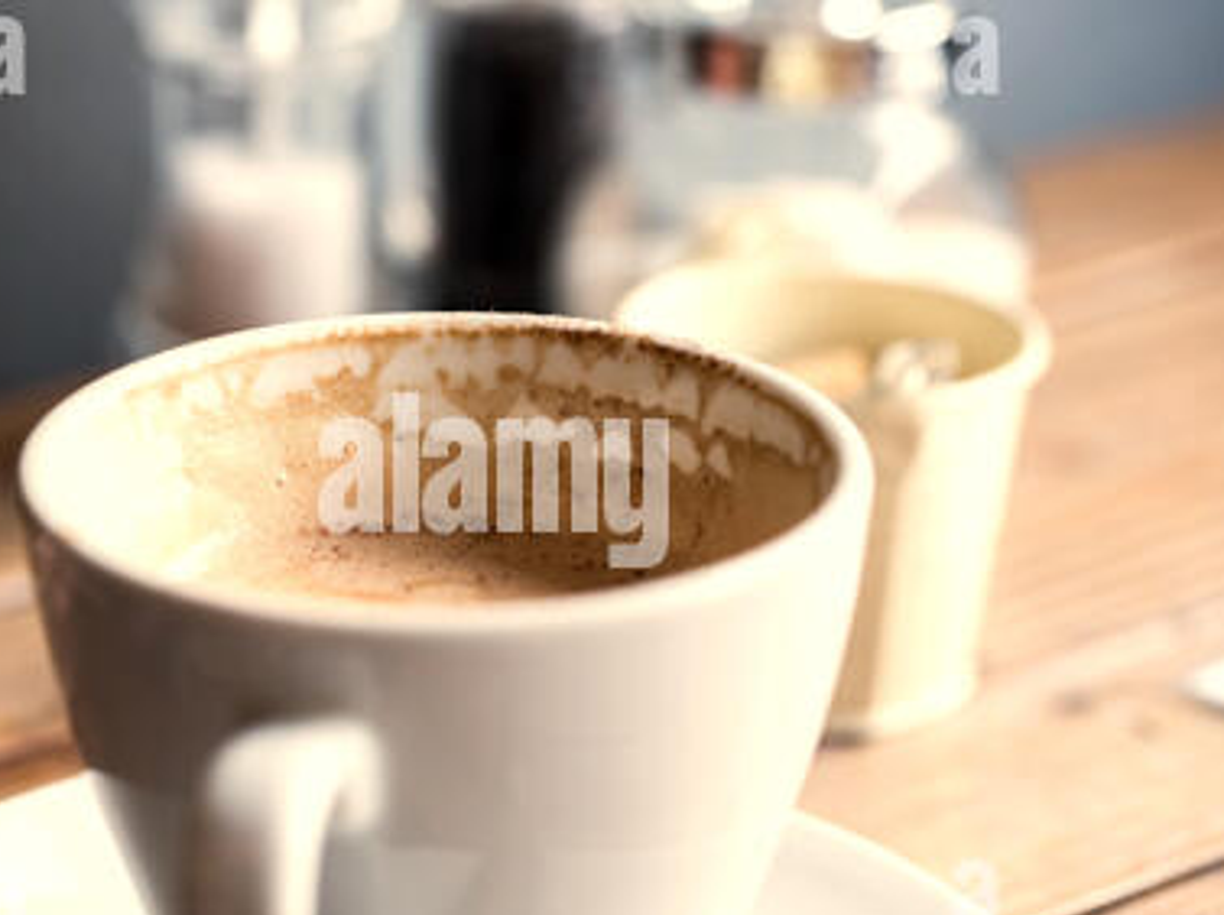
(1) How far is the rim of cup seen at (x=433, y=611) away from the cup handle seen at (x=274, y=841)?
Solution: 3.3 centimetres
(2) How much does the rim of cup seen at (x=433, y=611) measure along its longest side?
Solution: 9.9 centimetres
(3) Need depth of the white coffee cup seen at (x=443, y=712) from the camera.
Solution: 40.2 centimetres
